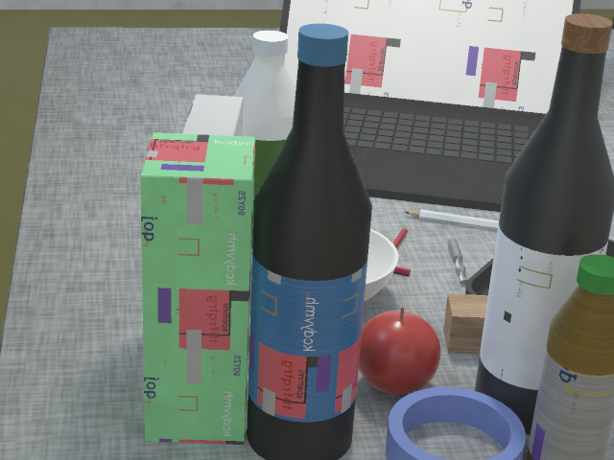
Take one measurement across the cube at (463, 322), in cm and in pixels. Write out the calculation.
Real span ≈ 4.9 cm
Endpoints: (460, 353), (467, 294)
Span in the image = √((467 − 460)² + (353 − 294)²) = 59 px
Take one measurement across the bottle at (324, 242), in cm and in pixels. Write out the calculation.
Real span ≈ 7.4 cm
Endpoints: (253, 239), (368, 245)
Span in the image = √((368 − 253)² + (245 − 239)²) = 115 px
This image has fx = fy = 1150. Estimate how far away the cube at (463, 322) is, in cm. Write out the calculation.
Distance = focal length × real span / span in the image = 1150 × 4.9 / 59 = 95.5 cm
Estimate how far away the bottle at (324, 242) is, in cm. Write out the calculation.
Distance = focal length × real span / span in the image = 1150 × 7.4 / 115 = 74.0 cm
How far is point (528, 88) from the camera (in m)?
1.365
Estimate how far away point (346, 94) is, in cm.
138.9
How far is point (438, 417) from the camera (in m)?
0.848
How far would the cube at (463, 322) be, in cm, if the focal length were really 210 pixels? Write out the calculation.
Distance = focal length × real span / span in the image = 210 × 4.9 / 59 = 17.4 cm
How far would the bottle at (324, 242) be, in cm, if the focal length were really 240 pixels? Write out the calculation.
Distance = focal length × real span / span in the image = 240 × 7.4 / 115 = 15.4 cm
